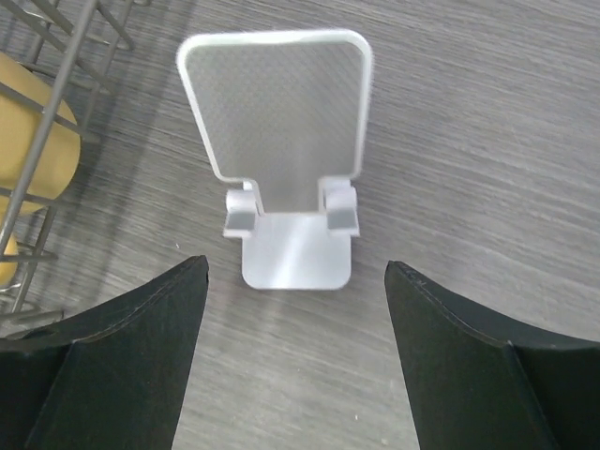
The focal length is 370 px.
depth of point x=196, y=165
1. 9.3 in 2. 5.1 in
1
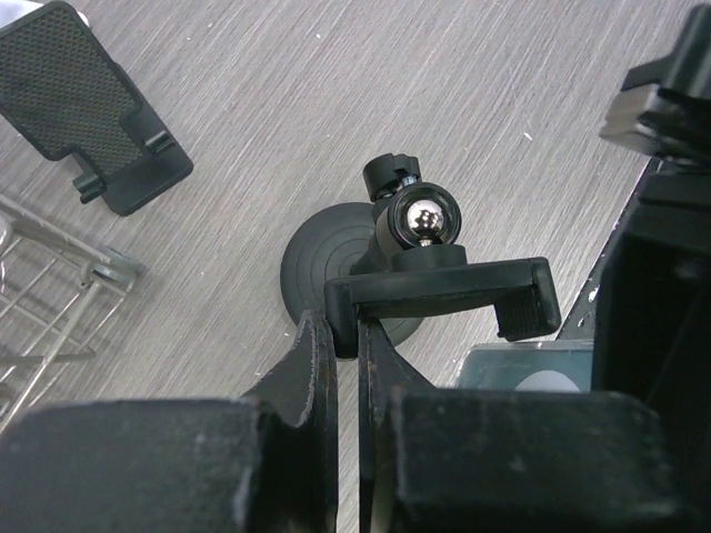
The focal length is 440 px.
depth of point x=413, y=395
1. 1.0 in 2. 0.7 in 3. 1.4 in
3
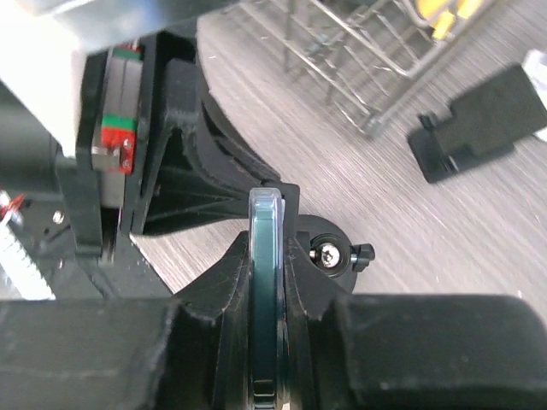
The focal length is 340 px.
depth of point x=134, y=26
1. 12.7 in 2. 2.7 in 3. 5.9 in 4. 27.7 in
2
